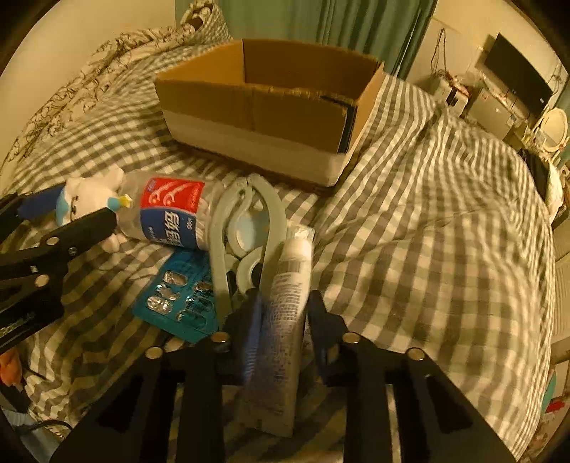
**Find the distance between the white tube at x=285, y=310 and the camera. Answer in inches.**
4.1

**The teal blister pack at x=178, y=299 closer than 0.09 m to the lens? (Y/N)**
N

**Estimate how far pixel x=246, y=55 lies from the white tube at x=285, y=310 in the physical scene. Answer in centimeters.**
37.3

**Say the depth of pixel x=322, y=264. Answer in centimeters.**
16.3

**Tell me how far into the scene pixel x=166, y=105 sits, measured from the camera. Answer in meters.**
0.185

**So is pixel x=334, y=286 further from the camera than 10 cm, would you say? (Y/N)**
Y

